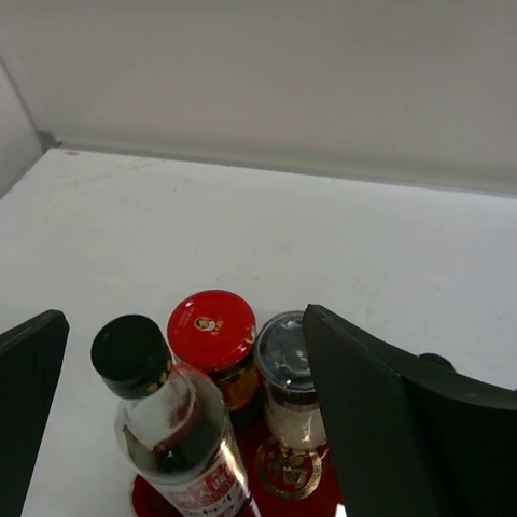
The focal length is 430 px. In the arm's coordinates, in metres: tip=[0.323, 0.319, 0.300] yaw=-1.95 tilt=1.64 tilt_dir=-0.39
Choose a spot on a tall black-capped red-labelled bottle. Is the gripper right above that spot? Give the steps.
Tall black-capped red-labelled bottle: at (172, 428)
Going straight down, the gripper lands at: (230, 443)
Offset right in the image ~ -0.024 m
Offset up in the image ~ -0.003 m
Image right, in the arm's axes = (cos(yaw), sin(yaw)) = (cos(-1.95), sin(-1.95)) = (-0.370, -0.929)
Image up, in the arm's axes = (-sin(yaw), cos(yaw)) = (0.929, -0.370)
Move = offset right * image right + offset up * image up = -0.024 * (-0.370, -0.929) + (-0.003) * (0.929, -0.370) = (0.006, 0.023) m
New position = tip + move = (0.323, 0.319) + (0.006, 0.023) = (0.329, 0.342) m
Length of the move = sqrt(0.006**2 + 0.023**2) = 0.024 m
Lined up (within 0.02 m)? 0.024 >= 0.02, so no
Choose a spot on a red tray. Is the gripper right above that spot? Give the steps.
Red tray: at (293, 484)
Going straight down, the gripper lands at: (230, 443)
Offset right in the image ~ 0.034 m
Offset up in the image ~ 0.021 m (as if seen from straight overhead; perspective puts the point's pixel below the landing spot)
Image right, in the arm's axes = (cos(yaw), sin(yaw)) = (cos(-1.95), sin(-1.95)) = (-0.370, -0.929)
Image up, in the arm's axes = (-sin(yaw), cos(yaw)) = (0.929, -0.370)
Move = offset right * image right + offset up * image up = 0.034 * (-0.370, -0.929) + 0.021 * (0.929, -0.370) = (0.007, -0.039) m
New position = tip + move = (0.323, 0.319) + (0.007, -0.039) = (0.330, 0.280) m
Length of the move = sqrt(0.007**2 + (-0.039)**2) = 0.040 m
Lined up (within 0.02 m)? 0.040 >= 0.02, so no
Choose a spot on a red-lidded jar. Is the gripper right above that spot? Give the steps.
Red-lidded jar: at (211, 327)
Going straight down, the gripper lands at: (230, 443)
Offset right in the image ~ -0.010 m
Offset up in the image ~ 0.090 m
Image right, in the arm's axes = (cos(yaw), sin(yaw)) = (cos(-1.95), sin(-1.95)) = (-0.370, -0.929)
Image up, in the arm's axes = (-sin(yaw), cos(yaw)) = (0.929, -0.370)
Move = offset right * image right + offset up * image up = -0.010 * (-0.370, -0.929) + 0.090 * (0.929, -0.370) = (0.087, -0.024) m
New position = tip + move = (0.323, 0.319) + (0.087, -0.024) = (0.410, 0.295) m
Length of the move = sqrt(0.087**2 + (-0.024)**2) = 0.090 m
Lined up (within 0.02 m)? 0.090 >= 0.02, so no
